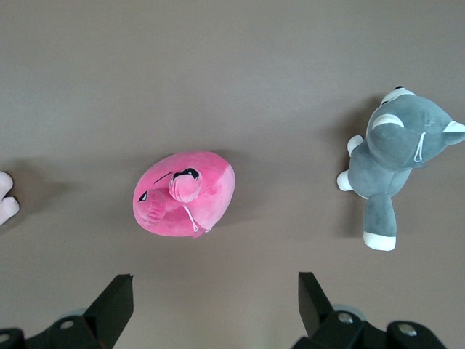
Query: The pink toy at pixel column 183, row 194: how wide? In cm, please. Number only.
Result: 15.6
